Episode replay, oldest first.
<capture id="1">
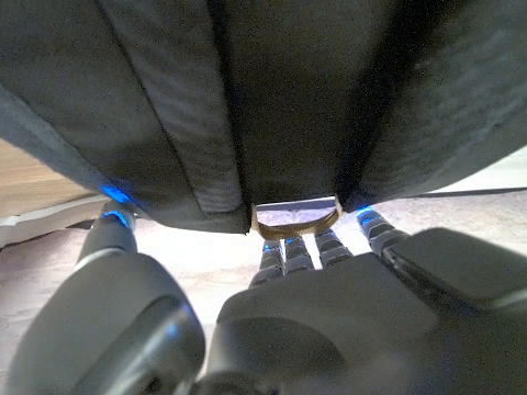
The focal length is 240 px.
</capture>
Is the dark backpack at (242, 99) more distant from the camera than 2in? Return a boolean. true
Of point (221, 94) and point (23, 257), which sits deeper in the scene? point (23, 257)
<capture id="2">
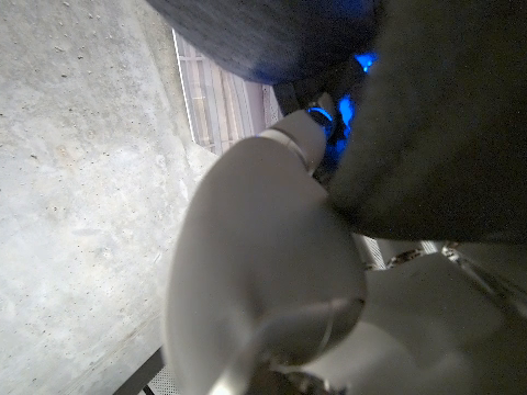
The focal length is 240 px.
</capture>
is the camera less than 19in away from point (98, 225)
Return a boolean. false
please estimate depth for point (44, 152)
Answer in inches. 27.1
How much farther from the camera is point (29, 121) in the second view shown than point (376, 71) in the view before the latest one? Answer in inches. 22.8
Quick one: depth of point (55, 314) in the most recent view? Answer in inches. 31.5
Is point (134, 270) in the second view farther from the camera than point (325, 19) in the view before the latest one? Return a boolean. true
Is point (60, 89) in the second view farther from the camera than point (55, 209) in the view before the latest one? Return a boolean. true
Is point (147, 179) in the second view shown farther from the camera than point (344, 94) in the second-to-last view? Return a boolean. true
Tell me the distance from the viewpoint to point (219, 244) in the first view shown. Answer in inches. 10.3
